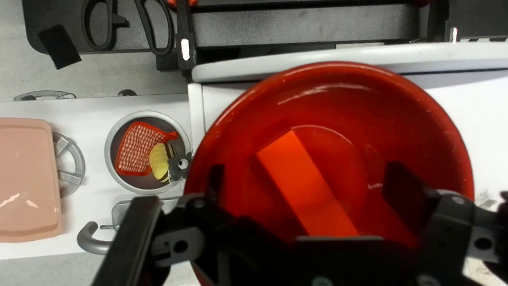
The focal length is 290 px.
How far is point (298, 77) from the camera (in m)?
0.15
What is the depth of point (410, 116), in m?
0.17
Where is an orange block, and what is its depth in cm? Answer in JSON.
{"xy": [284, 158], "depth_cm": 18.4}
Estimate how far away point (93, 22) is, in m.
0.30
